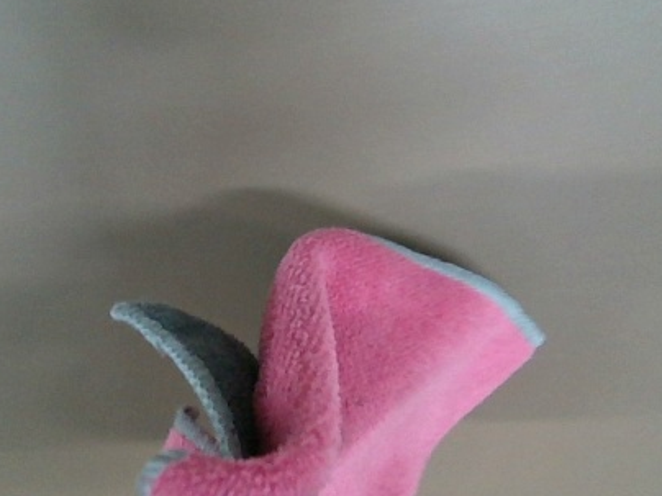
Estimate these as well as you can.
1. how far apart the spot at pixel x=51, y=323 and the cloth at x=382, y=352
143 mm
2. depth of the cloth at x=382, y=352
192 mm
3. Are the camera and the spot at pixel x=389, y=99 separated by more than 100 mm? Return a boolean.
true
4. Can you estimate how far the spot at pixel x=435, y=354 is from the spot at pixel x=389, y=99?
85 mm
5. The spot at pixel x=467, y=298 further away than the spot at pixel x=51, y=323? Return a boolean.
false
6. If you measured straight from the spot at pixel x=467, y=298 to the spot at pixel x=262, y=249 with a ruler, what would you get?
77 mm
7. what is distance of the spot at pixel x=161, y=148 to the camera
221 mm
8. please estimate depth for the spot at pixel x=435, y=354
201 mm
